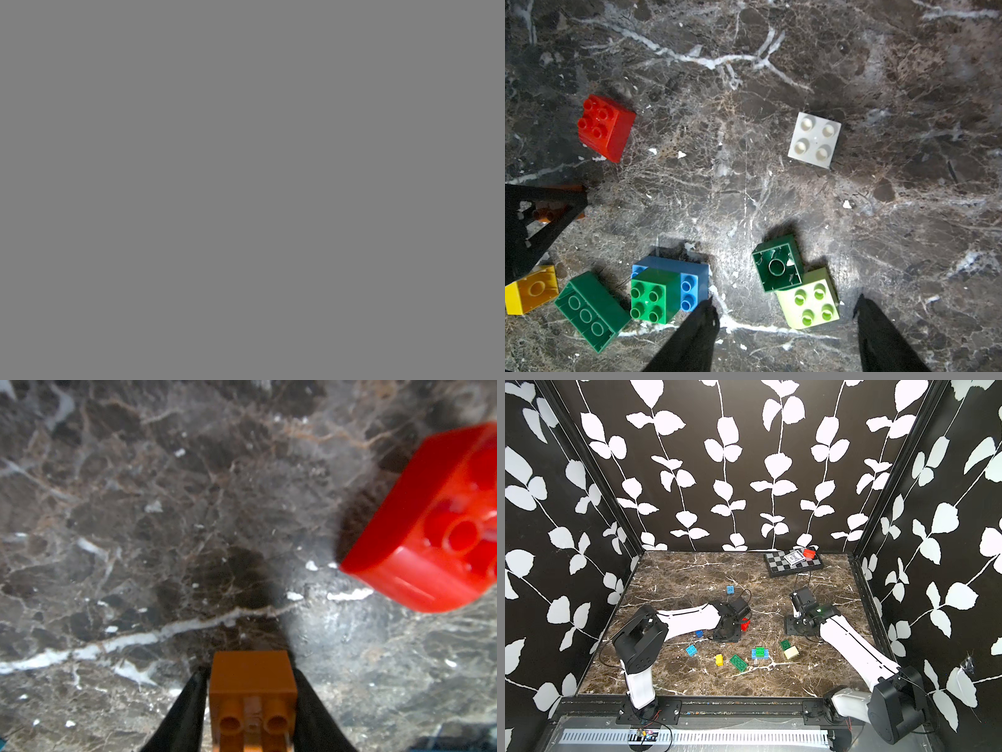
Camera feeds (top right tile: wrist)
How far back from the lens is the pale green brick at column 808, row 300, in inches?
Around 7.3 in.
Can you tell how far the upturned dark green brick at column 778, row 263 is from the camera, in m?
I'd estimate 0.190 m.
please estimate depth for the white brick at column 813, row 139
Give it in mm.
The white brick at column 813, row 139 sits about 171 mm away.
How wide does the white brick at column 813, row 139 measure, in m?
Close to 0.032 m.
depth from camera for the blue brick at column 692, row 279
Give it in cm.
Looks like 20.2 cm.
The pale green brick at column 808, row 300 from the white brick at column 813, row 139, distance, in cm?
~11.6 cm
